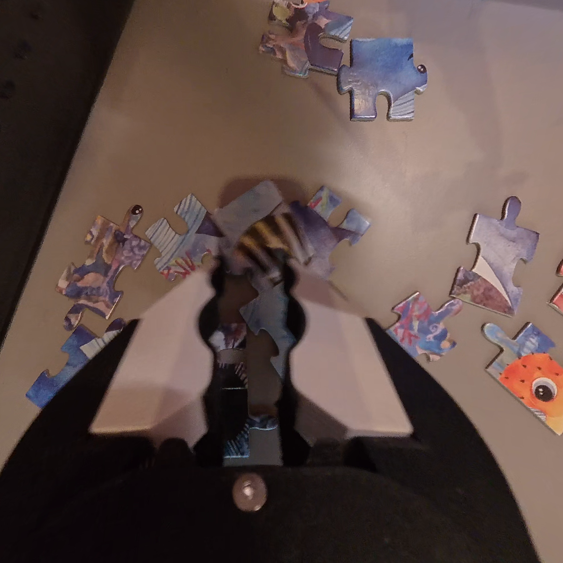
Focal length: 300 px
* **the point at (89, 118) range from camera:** 0.160 meters
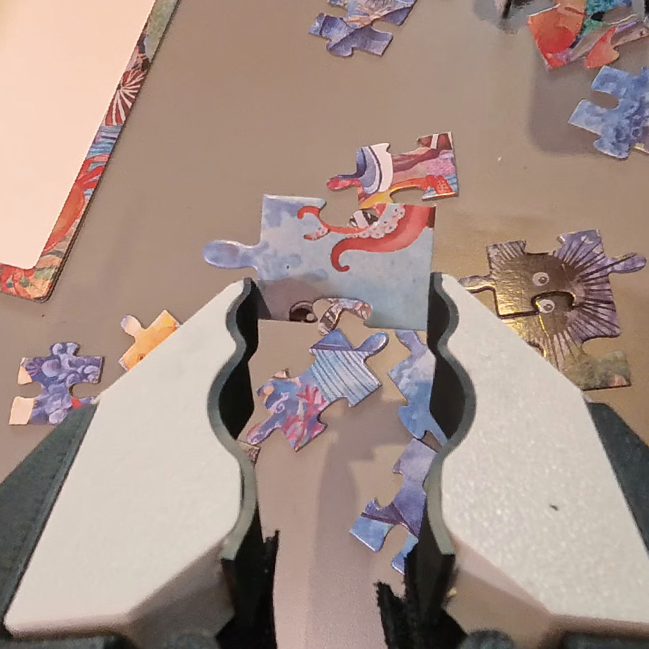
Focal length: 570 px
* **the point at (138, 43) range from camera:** 0.342 meters
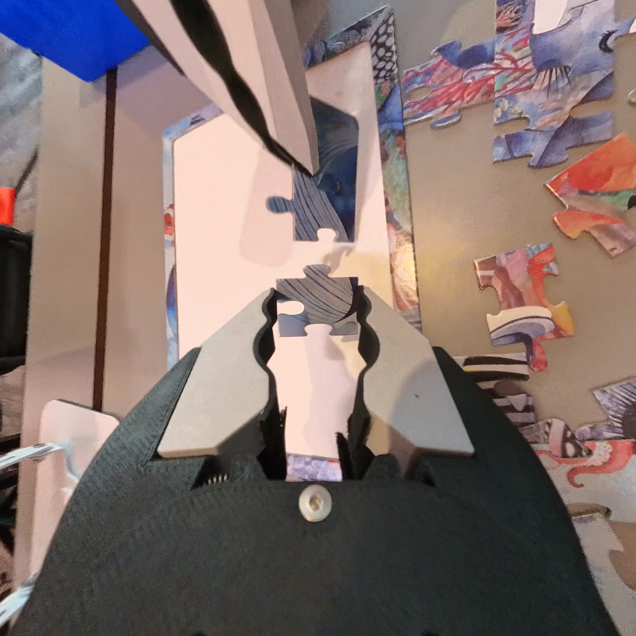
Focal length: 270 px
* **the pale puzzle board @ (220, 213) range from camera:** 0.223 meters
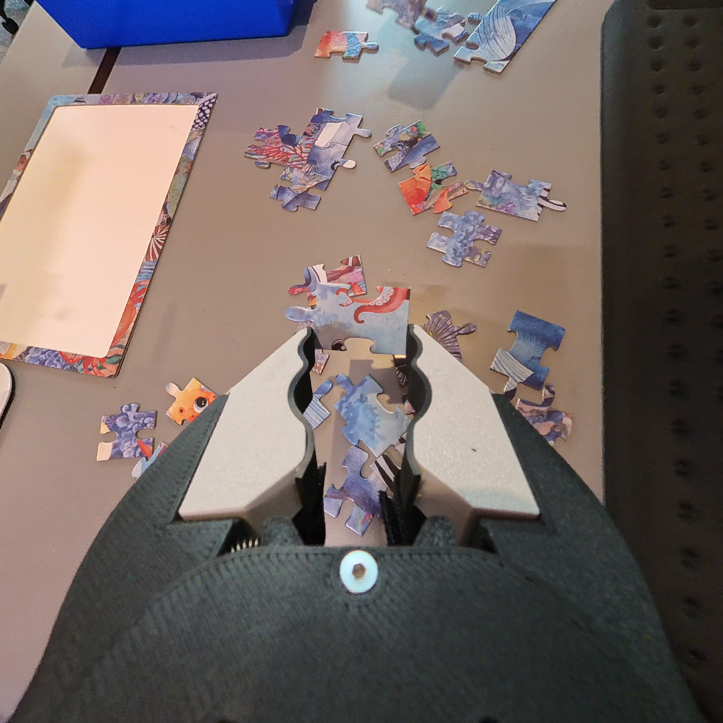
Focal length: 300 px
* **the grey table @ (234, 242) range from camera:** 0.264 meters
